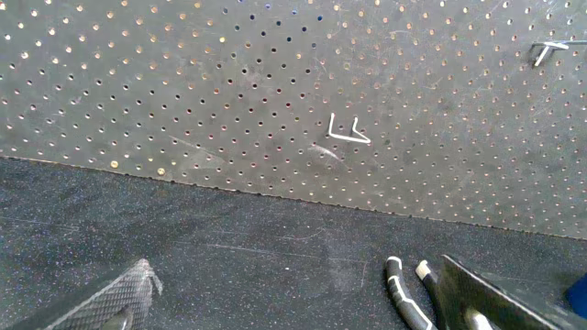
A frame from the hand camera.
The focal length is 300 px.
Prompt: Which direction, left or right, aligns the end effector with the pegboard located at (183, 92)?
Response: Left

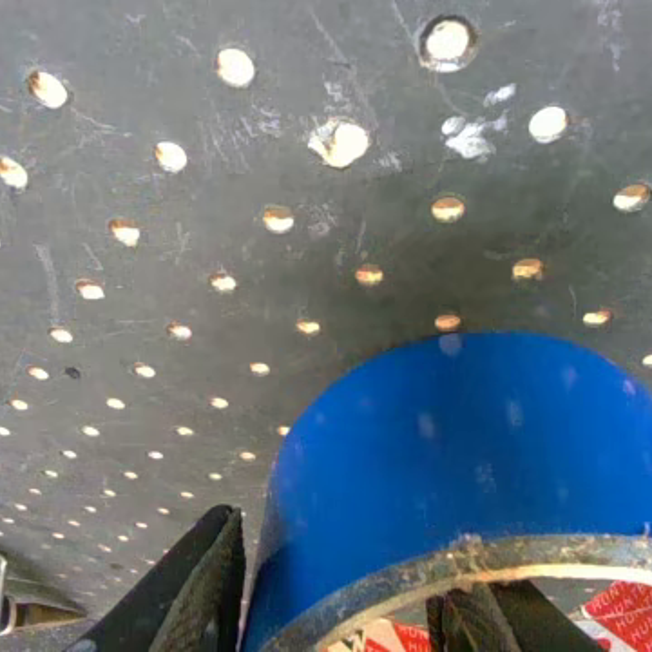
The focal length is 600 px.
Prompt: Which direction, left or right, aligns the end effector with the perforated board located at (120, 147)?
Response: Left

